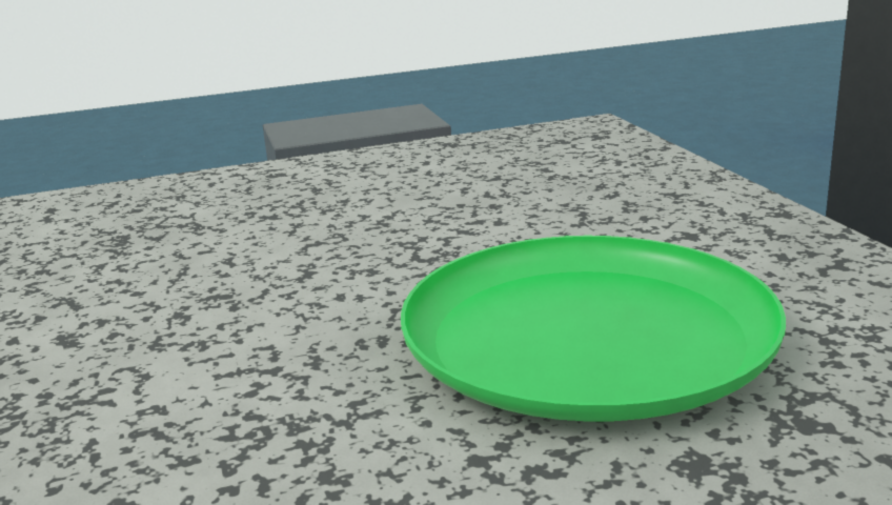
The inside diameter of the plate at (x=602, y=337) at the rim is 7.6 inches.
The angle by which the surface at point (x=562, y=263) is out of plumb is 59°.
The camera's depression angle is 22°.
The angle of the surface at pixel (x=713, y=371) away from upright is 90°.
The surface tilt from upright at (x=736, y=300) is 57°.
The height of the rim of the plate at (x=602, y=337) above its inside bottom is 0.7 inches.
